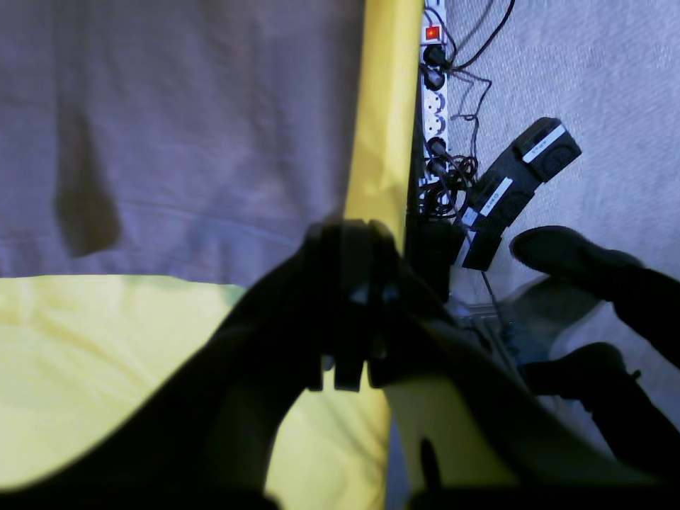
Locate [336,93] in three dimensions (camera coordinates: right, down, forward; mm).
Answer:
(-1, -62, 149)

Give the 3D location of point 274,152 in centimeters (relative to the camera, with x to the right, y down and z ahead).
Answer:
(-2.7, -4.2, 15.9)

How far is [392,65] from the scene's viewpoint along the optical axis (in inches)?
5.77

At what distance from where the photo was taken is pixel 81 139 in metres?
0.159

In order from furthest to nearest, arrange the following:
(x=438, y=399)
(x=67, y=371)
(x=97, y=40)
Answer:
(x=67, y=371)
(x=97, y=40)
(x=438, y=399)

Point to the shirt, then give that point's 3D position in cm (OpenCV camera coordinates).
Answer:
(92, 128), at (-10.1, -5.2, 15.7)

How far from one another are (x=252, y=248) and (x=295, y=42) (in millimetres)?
87

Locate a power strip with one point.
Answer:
[433,107]

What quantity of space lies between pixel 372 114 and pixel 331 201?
39 mm

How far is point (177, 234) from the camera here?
0.175m

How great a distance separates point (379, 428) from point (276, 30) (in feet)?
0.658

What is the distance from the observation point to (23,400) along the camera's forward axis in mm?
221

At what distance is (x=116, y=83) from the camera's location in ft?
0.491

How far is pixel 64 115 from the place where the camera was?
155 mm

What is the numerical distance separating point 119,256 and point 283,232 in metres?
0.079

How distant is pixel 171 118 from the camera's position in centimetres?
15.5

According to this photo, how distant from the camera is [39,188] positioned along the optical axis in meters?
0.169

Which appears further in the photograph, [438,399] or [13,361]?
[13,361]

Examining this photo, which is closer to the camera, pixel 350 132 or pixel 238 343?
pixel 238 343
